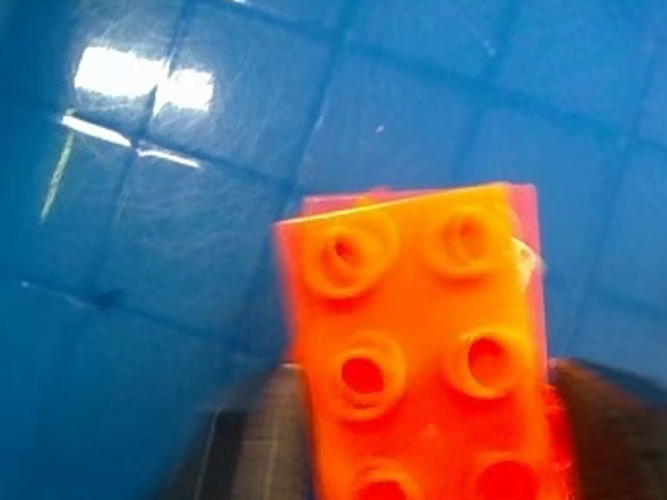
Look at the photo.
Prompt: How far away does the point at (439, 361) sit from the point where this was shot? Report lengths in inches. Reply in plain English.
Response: The point at (439, 361) appears at a camera distance of 3.8 in.

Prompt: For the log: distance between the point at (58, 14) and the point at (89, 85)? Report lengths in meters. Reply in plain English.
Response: The direct distance between the point at (58, 14) and the point at (89, 85) works out to 0.013 m.

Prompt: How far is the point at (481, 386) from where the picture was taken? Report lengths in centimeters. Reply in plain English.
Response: The distance between the lens and the point at (481, 386) is 9.4 cm.

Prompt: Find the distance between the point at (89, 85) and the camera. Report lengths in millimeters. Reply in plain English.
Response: Along the camera's viewing axis, the point at (89, 85) is 134 mm out.

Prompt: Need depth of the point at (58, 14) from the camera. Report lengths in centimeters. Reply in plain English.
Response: From where the picture was taken, the point at (58, 14) is about 13.5 cm away.

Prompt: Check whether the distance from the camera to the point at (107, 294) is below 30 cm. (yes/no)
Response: yes

